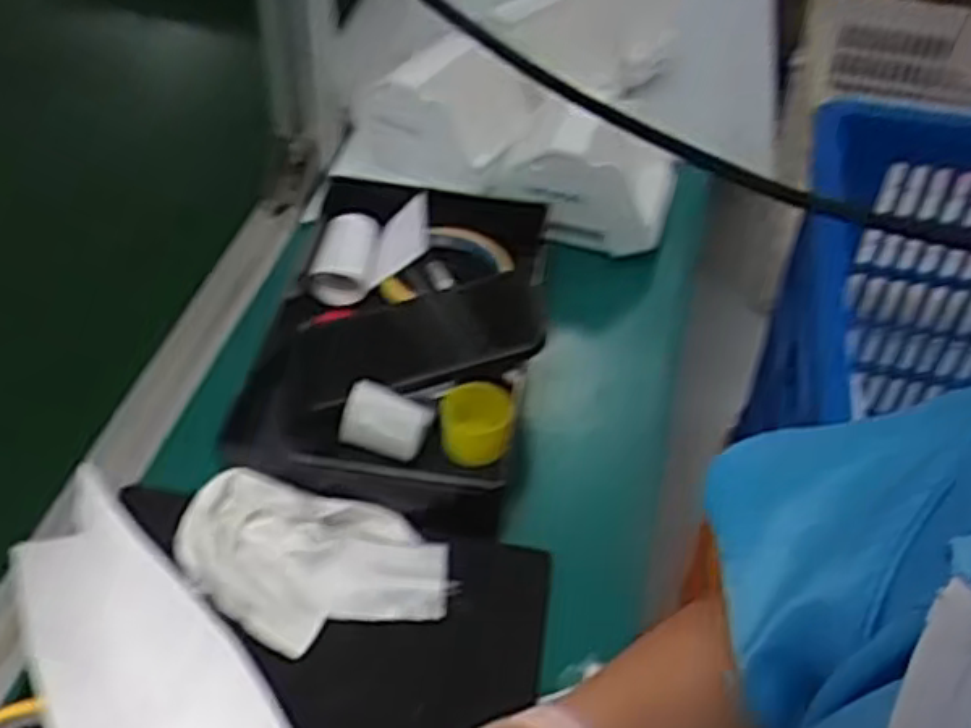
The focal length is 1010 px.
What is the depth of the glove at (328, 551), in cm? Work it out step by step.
Endpoints: (174, 537), (446, 614)
Actual size ≈ 15.0 cm
Apparent size = √((446 - 174)² + (614 - 537)²) = 283 px
Depth = focal length · actual size / apparent size = 1010 · 15.0 / 283 = 53.5 cm
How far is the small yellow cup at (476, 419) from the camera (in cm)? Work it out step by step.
Endpoints: (476, 381), (476, 467)
Actual size ≈ 5.2 cm
Apparent size = 467 - 381 = 86 px
Depth = focal length · actual size / apparent size = 1010 · 5.2 / 86 = 61.1 cm
